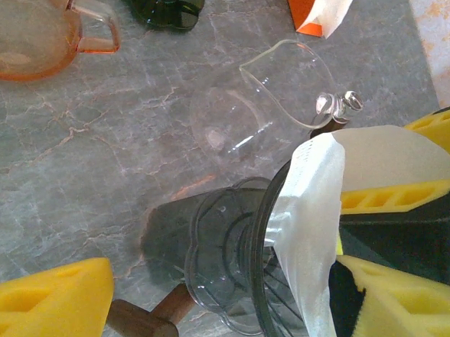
the orange pitcher side relative to gripper (left/right):
left
wrist-cam vertical offset from the tool axis to the orange pitcher (meters; count down as positive):
-0.06
